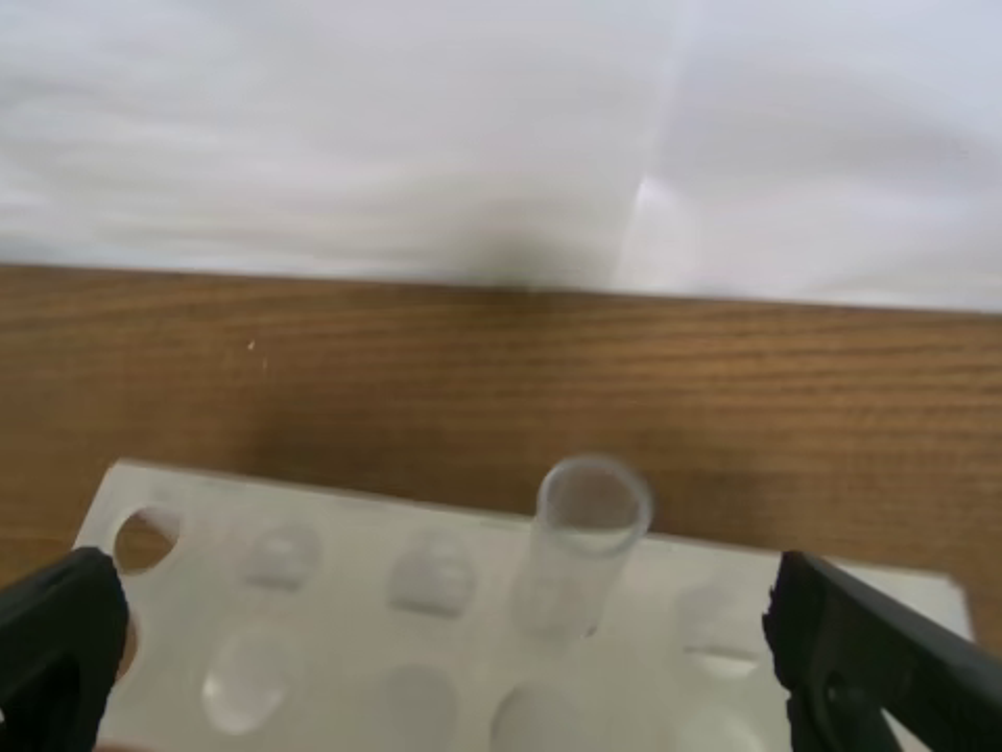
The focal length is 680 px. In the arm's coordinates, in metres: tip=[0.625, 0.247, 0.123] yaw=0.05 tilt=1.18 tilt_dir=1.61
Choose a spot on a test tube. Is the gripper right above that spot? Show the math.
Test tube: pixel (568, 602)
Where the gripper would land: (463, 650)
Error right in the picture ≈ 0.022 m
Error up in the picture ≈ 0.010 m
Picture right, in the arm's axes = (cos(yaw), sin(yaw)) = (cos(0.05), sin(0.05)) = (0.999, 0.050)
Picture up, in the arm's axes = (-sin(yaw), cos(yaw)) = (-0.050, 0.999)
Move = error right × picture right + error up × picture up = 0.022 × (0.999, 0.050) + 0.010 × (-0.050, 0.999) = (0.021, 0.011) m
Goal = tip + move = (0.625, 0.247) + (0.021, 0.011) = (0.646, 0.258) m
Distance to move = √(0.021² + 0.011²) = 0.024 m
Lined up (within 0.02 m)? 0.024 ≥ 0.02, so no
